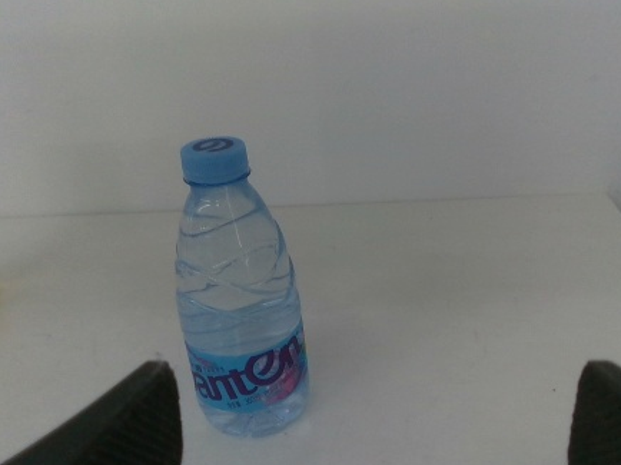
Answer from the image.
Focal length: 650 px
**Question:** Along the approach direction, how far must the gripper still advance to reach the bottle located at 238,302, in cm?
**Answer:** About 19.4 centimeters.

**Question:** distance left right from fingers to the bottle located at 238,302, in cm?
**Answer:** 5.8 centimeters left.

